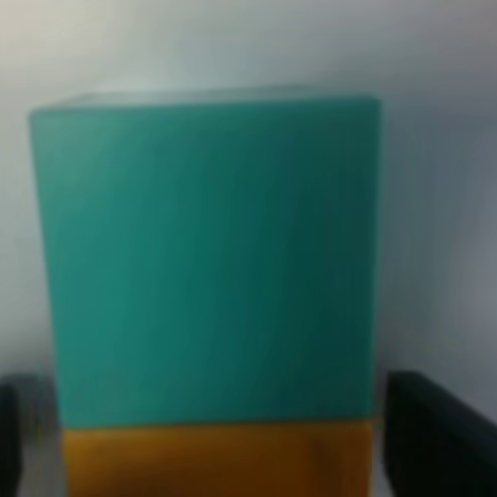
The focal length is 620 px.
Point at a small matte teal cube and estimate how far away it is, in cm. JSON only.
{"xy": [208, 217], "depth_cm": 8.1}
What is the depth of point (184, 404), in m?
0.088
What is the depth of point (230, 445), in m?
0.090
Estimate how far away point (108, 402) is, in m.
0.088
